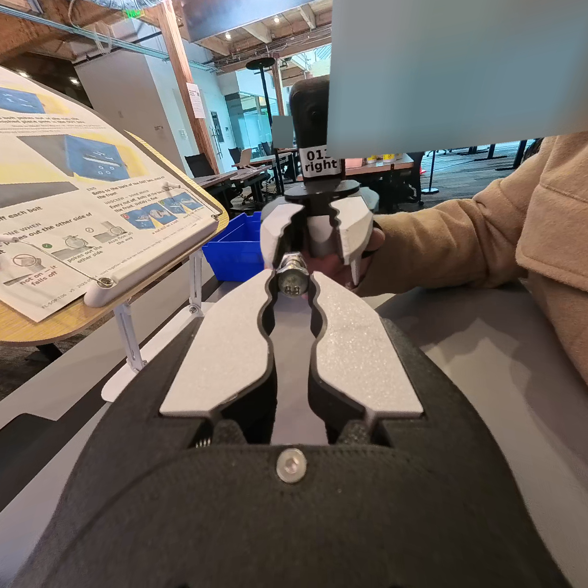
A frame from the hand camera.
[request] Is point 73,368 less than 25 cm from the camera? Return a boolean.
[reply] false
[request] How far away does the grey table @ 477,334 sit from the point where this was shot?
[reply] about 0.335 m
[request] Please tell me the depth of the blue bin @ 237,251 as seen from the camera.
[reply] about 0.506 m
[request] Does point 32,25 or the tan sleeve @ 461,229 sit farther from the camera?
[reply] point 32,25
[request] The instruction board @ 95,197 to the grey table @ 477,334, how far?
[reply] about 0.513 m
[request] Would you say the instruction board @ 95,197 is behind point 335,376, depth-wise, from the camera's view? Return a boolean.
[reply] true
